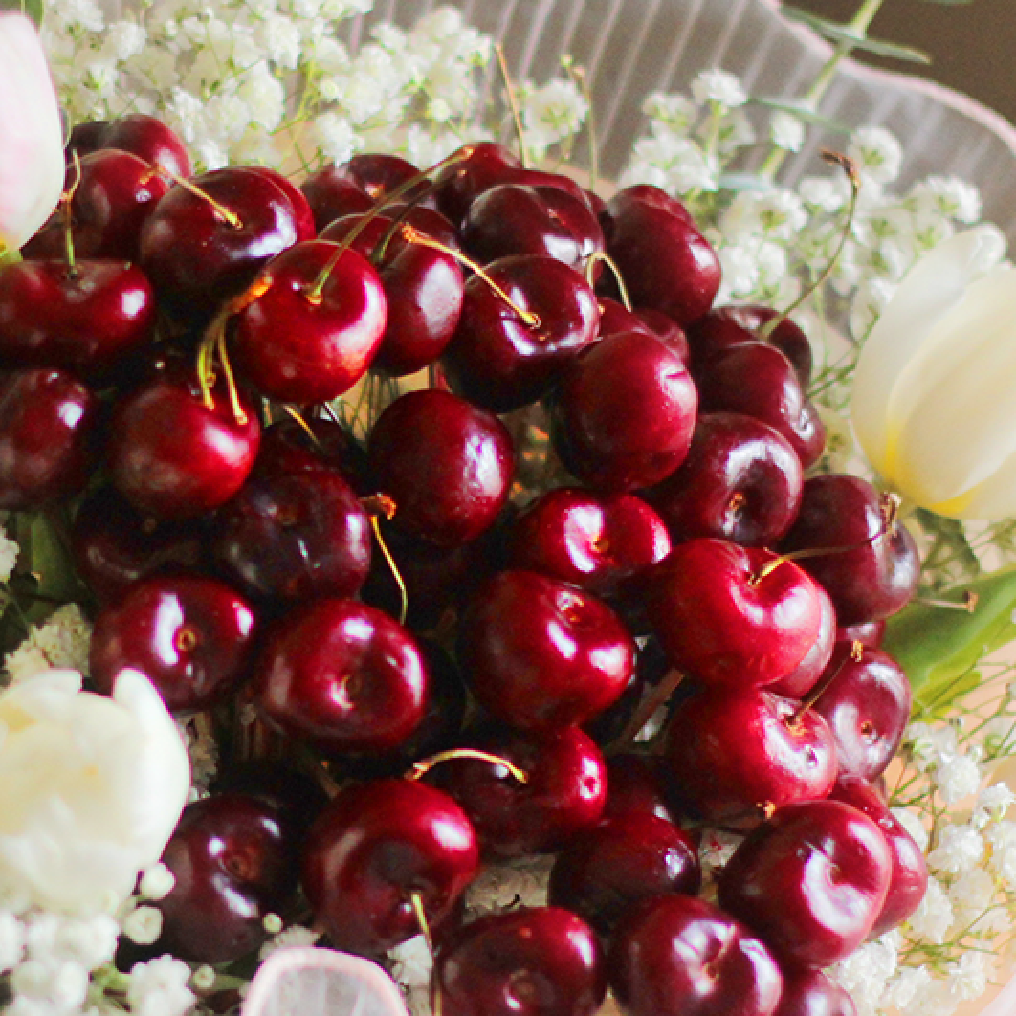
1. Quick one: depth of the cherry @ x=735, y=613?
32.9 centimetres
2. How far away from the viewer does the cluster of cherries sit?
34.7 centimetres
3. depth of the tulip @ x=997, y=377
36.5 centimetres
4. From the camera, how far is the spot at pixel x=85, y=454?
33.5 centimetres
5. The spot at pixel x=735, y=974 is how far from the camera?
31.7 centimetres
